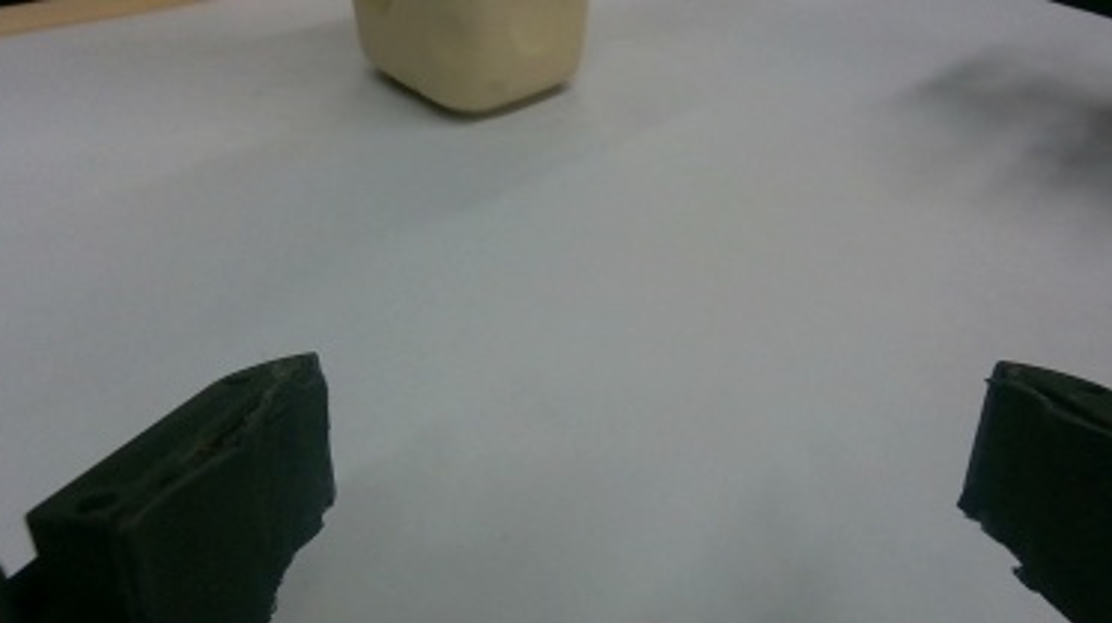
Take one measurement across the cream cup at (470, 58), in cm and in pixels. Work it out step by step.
Physical size ≈ 9.3 cm
Edge pixels: (368, 58), (579, 58)
Size in pixels = 579 - 368 = 211 px
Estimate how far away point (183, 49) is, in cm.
29.6
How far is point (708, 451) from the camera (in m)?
0.168
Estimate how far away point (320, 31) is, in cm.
32.6
